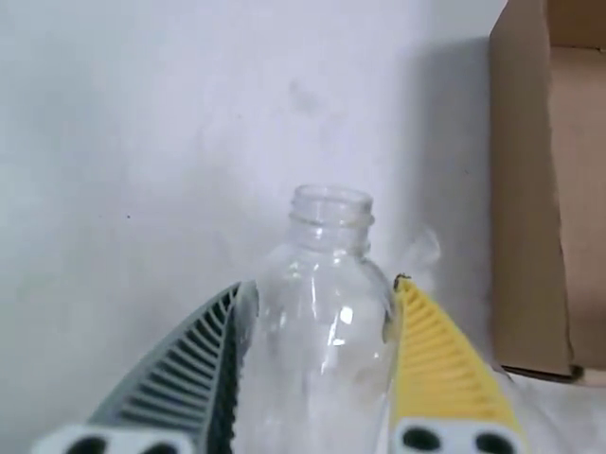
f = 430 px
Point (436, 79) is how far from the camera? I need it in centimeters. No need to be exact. 23 cm
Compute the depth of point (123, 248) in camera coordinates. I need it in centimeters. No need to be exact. 20 cm
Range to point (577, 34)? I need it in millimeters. 215 mm
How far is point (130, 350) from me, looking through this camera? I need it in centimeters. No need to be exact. 19 cm
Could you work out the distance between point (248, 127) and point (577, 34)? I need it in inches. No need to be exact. 7 in
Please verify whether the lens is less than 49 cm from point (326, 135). Yes
